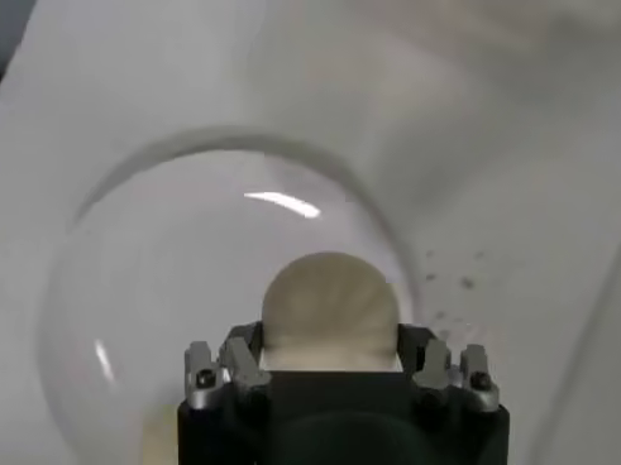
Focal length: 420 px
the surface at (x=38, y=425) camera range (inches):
14.4
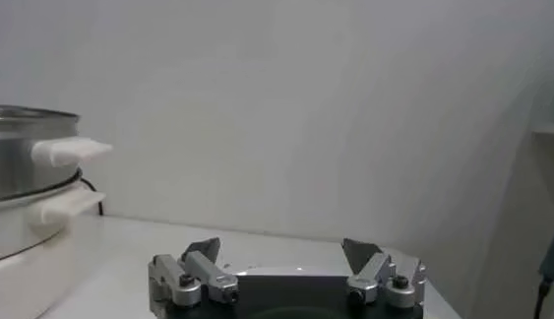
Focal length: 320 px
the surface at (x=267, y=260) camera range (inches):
21.4
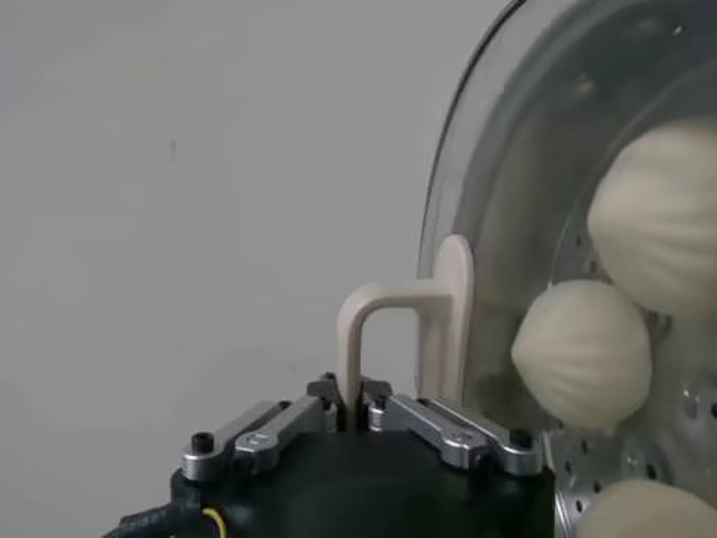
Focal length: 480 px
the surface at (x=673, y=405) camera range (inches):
9.0
